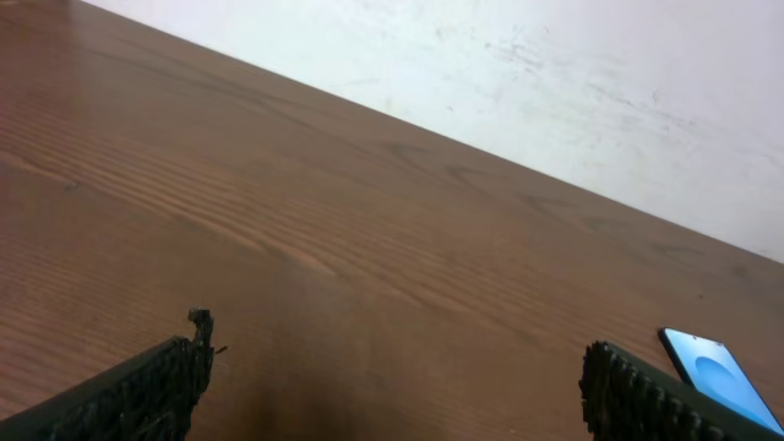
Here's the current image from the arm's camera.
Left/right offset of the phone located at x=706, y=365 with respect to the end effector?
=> 28.7 centimeters to the right
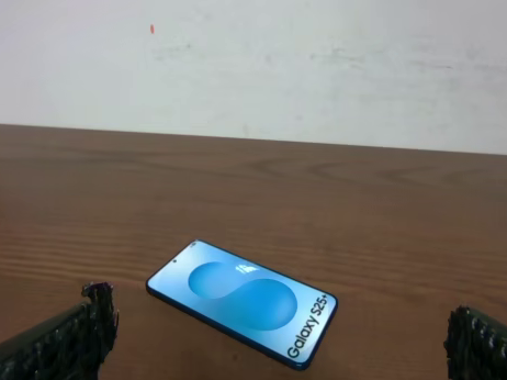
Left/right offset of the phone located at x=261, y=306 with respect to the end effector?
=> 1.5 centimeters to the left
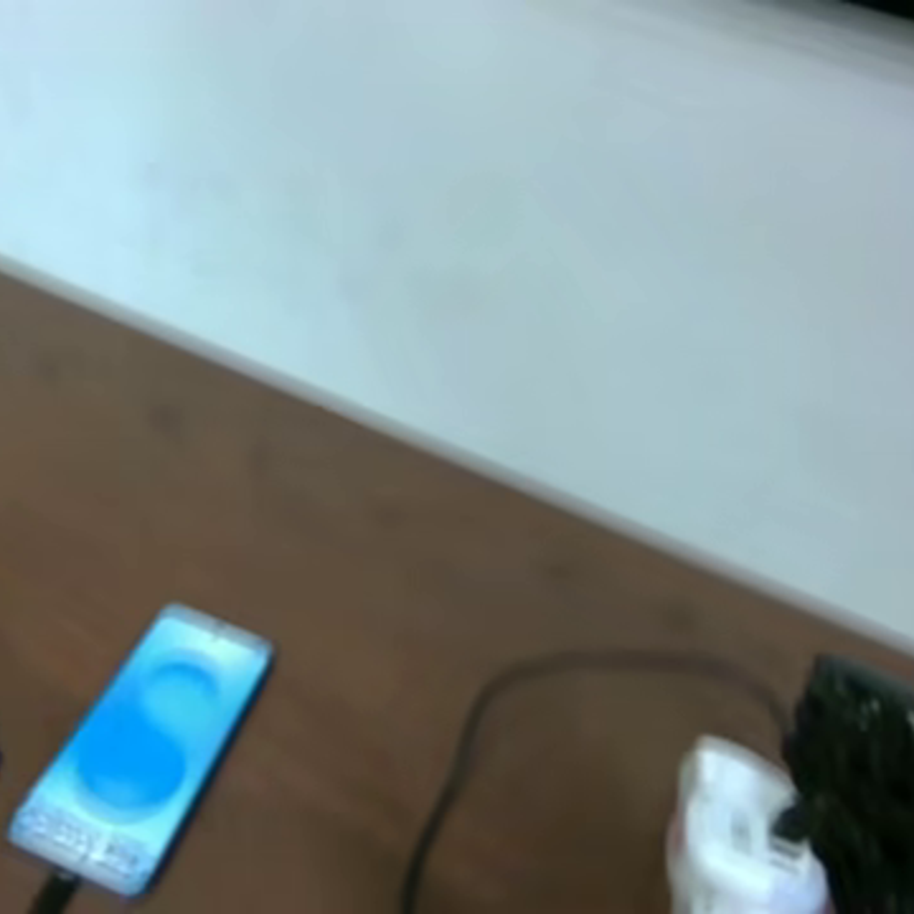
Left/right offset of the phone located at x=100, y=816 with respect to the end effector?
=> 12.4 centimeters to the left
